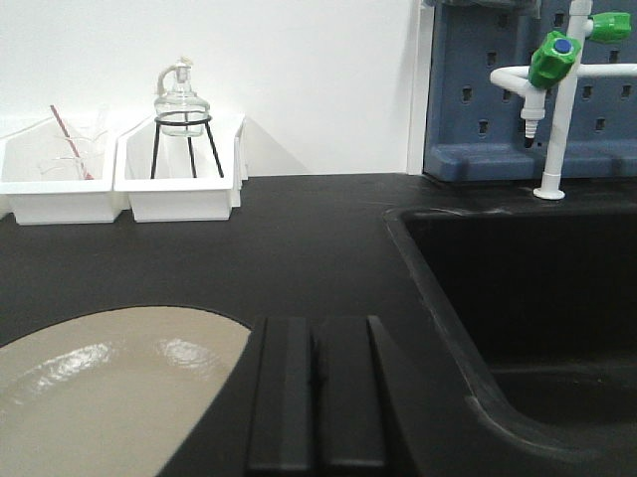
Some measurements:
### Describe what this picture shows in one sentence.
A black lab-style counter with a dark sink, white pipework with green knobs, a beige round item, and white trays with a glass jug on a stand near the back wall.

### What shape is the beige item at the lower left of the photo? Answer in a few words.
Round, like a disc or dish

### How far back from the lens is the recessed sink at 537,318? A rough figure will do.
31 inches

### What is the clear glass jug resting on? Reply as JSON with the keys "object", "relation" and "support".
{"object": "clear glass jug", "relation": "on", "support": "black ring stand with legs"}

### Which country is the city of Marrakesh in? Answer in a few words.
Morocco

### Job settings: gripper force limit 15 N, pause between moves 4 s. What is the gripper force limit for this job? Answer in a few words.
15 N

